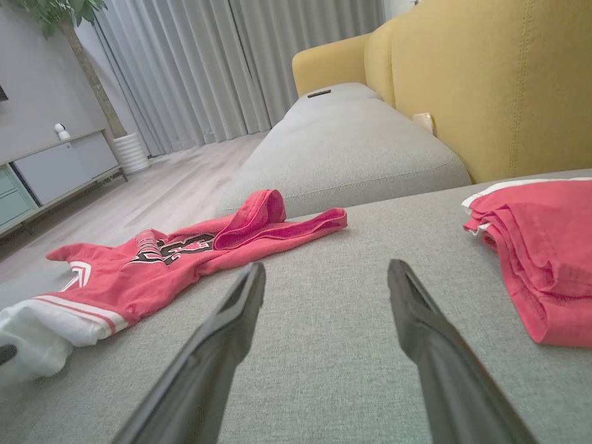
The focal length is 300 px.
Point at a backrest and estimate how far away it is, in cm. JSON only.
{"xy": [550, 81], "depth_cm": 44.4}
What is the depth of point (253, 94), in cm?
343.9
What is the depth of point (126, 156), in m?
2.982
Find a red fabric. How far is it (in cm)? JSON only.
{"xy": [142, 272], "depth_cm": 32.0}
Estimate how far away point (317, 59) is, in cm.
250.5
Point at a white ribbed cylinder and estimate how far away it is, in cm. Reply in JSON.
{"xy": [128, 143], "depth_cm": 298.4}
